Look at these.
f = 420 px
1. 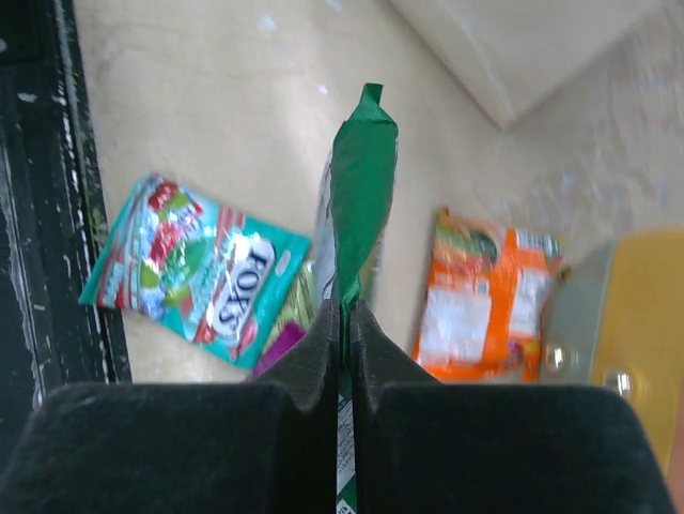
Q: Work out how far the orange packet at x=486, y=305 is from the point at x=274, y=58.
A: Approx. 0.316 m.
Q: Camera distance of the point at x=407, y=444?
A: Approx. 0.032 m.
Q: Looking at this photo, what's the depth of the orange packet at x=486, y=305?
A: Approx. 0.392 m.
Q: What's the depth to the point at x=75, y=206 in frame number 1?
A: Approx. 0.398 m.
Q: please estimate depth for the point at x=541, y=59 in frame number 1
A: Approx. 0.329 m.
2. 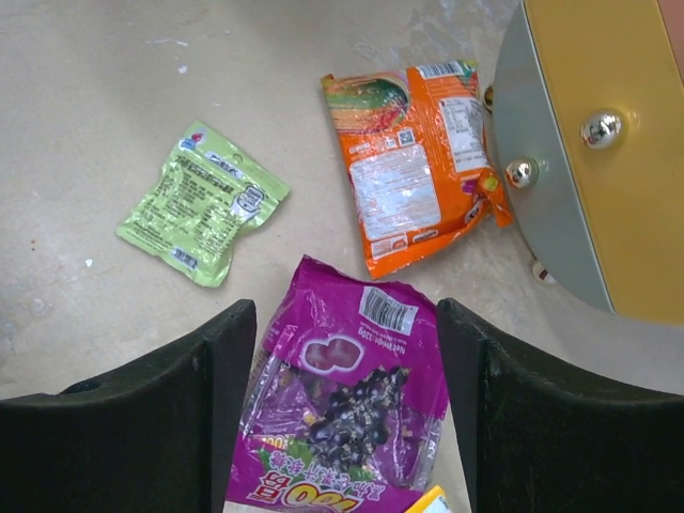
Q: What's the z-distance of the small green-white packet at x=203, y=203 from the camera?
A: Approx. 0.310 m.
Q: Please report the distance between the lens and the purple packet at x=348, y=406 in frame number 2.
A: Approx. 0.268 m.
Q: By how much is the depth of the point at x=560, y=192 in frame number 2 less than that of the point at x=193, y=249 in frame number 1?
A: 0.098 m.
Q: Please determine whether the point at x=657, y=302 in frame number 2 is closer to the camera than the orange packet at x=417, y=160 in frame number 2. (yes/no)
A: Yes.
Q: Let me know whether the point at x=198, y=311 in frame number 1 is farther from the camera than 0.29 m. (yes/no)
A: Yes.
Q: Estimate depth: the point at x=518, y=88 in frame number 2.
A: Approx. 0.295 m.
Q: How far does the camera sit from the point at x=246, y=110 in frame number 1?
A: Approx. 0.410 m.
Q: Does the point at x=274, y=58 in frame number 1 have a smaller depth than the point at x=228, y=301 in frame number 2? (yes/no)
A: No.
